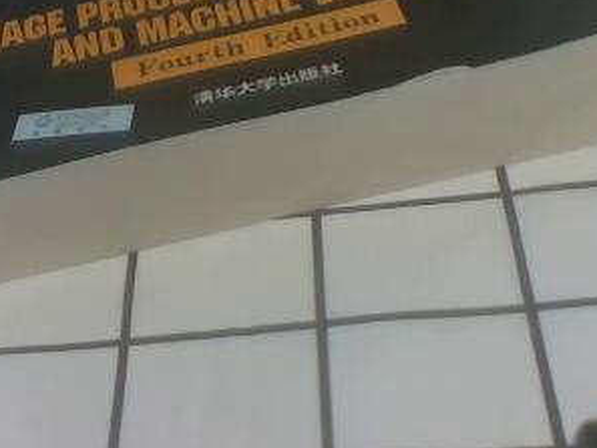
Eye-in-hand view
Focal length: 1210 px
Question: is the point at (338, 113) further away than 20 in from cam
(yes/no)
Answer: no

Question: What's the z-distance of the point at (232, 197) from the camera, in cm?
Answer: Its depth is about 31.0 cm.

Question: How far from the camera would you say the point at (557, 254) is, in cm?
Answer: Approximately 29.8 cm.

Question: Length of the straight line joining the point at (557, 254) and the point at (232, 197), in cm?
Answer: approx 8.1 cm

